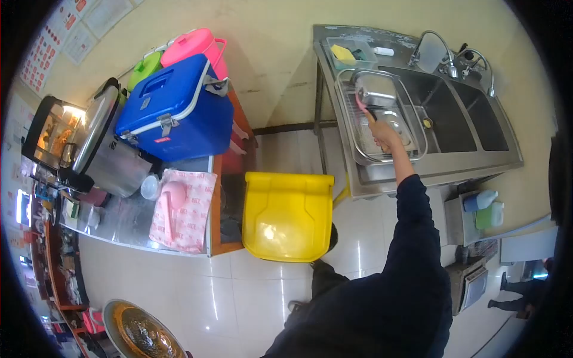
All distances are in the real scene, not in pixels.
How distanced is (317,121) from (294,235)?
866 mm

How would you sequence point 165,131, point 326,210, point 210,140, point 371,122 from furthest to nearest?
point 326,210 > point 210,140 > point 371,122 > point 165,131

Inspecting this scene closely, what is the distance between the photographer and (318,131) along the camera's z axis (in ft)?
4.37

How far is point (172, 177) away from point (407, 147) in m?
0.83

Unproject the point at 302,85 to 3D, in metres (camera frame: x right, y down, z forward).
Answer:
(0.119, -0.562, 1.018)

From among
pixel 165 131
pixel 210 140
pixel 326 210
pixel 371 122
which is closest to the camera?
pixel 165 131

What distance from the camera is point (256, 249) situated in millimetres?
751

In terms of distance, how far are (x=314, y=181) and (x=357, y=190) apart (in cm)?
32.5

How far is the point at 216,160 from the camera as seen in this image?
63.1cm

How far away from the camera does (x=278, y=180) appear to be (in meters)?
0.81

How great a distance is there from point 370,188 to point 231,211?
3.208ft

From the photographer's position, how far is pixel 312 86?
1030 millimetres

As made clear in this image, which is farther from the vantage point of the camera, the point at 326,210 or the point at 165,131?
the point at 326,210

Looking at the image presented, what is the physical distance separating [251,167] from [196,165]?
29.25 inches

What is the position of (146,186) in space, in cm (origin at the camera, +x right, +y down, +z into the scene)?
(-51.7, 3.3, 56.2)

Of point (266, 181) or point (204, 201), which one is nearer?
point (204, 201)

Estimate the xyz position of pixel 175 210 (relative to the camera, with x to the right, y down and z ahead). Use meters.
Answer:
(-0.370, 0.112, 0.556)

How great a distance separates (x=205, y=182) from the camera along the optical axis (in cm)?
56.4

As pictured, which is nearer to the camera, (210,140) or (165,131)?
(165,131)

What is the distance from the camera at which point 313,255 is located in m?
0.72

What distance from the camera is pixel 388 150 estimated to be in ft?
1.27

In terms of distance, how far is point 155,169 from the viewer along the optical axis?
669mm

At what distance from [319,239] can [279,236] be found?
16.7 centimetres
